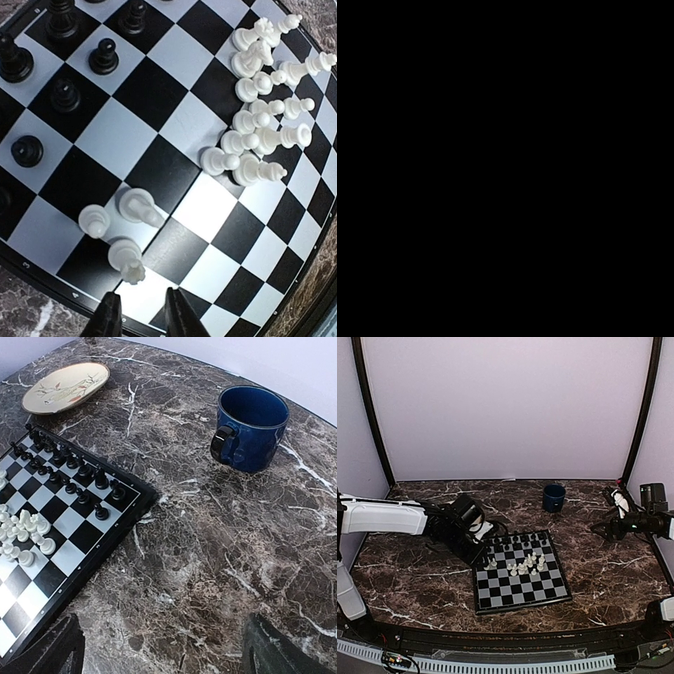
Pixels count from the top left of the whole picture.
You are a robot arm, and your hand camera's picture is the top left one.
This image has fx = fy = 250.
I'd like the distance from the camera to the board near <152, 88>.
0.131 m.
Tell me by how much point <185, 120> is farther from the camera than point <21, 186>.
0.029 m.
Q: distance between point <21, 186> and the board near <152, 88>?
0.086 m.
Which is nearest the camera out of point <133, 148> and point <305, 195>?
Point <133, 148>.
From where the camera is, is point <296, 89> the more distant one compared to point <28, 228>? Answer yes or no.
Yes.
Depth reading at point <125, 20>?
0.117 m.
Estimate, in the real 3D scene, the distance from point <185, 120> to point <296, 89>.
0.102 m.
